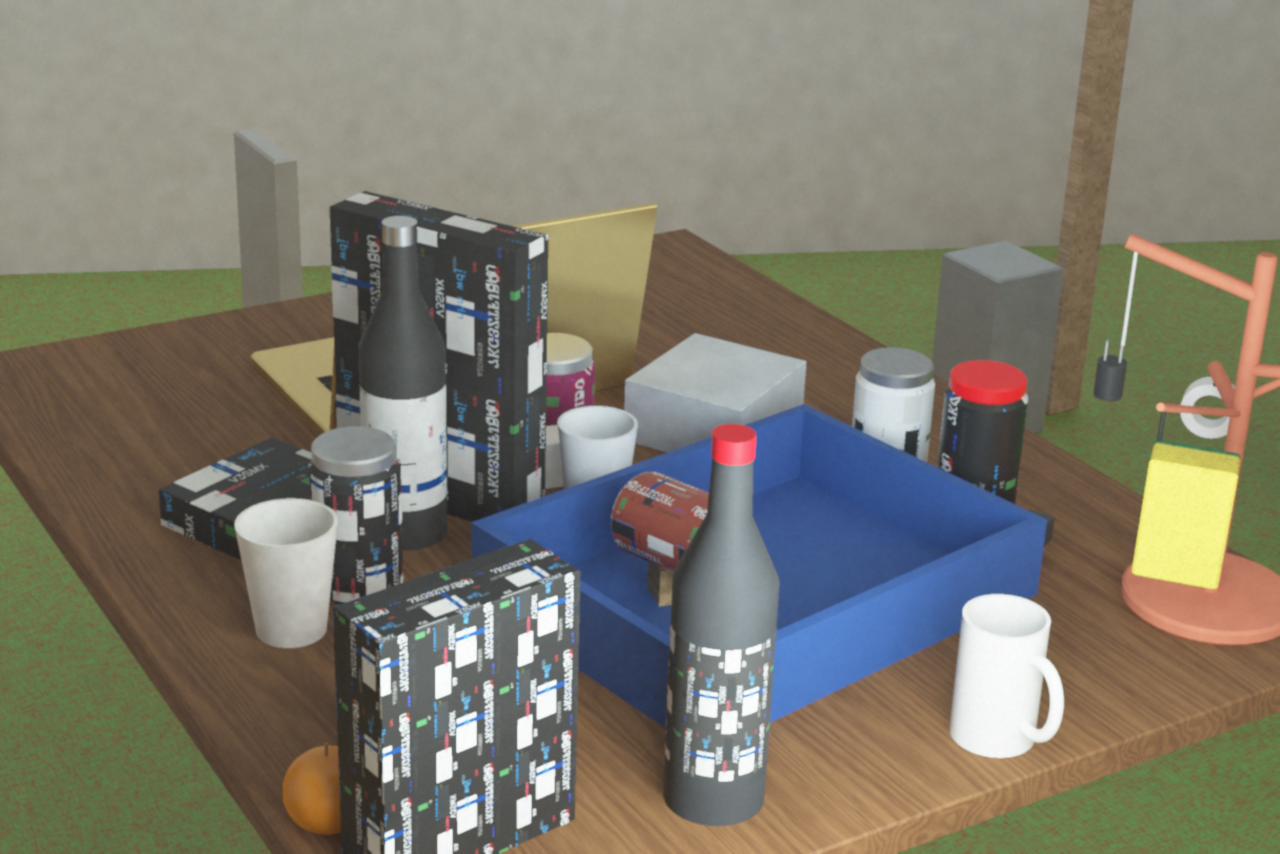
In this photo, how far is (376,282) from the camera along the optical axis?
1.884m

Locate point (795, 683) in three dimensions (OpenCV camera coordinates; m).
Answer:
(0.123, 0.204, 1.649)

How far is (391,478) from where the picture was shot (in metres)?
1.750

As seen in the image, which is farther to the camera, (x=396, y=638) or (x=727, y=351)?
(x=727, y=351)

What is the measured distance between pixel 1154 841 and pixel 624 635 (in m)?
1.297

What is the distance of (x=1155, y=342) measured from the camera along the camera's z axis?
4.191 meters

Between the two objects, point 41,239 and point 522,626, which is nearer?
point 522,626

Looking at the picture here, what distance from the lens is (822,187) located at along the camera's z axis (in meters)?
4.533

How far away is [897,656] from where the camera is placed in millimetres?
1731

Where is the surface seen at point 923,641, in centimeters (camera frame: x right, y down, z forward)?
(23.9, 18.1, 174.9)

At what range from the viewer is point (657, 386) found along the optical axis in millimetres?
2056

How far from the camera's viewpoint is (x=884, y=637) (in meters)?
1.709

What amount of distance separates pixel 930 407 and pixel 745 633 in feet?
1.956

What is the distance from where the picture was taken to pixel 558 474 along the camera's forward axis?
1993 mm

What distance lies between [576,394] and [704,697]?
59.7cm

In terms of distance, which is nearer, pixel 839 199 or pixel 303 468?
pixel 303 468

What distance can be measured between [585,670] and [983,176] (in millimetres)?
3086
